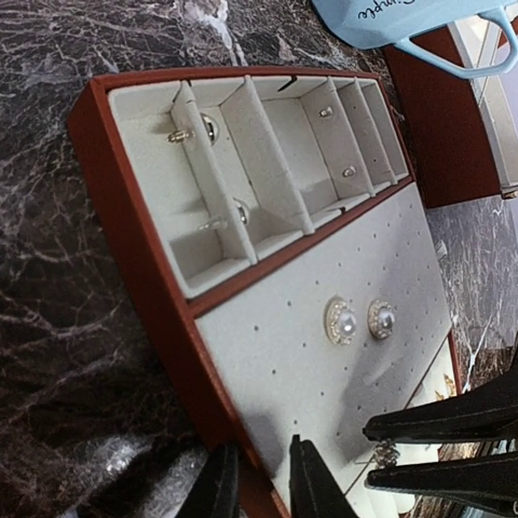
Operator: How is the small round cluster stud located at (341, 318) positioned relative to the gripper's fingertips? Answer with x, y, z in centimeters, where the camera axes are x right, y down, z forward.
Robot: (2.5, -3.5, 2.5)
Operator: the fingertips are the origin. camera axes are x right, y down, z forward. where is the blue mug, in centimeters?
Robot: (6.0, -18.6, 7.9)
